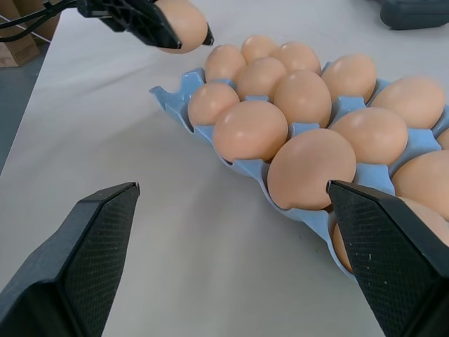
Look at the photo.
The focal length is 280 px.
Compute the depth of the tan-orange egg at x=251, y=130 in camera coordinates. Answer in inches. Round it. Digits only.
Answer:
6
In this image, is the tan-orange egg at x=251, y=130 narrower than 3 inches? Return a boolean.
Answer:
True
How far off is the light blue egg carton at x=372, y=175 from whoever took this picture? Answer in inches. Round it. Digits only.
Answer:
5
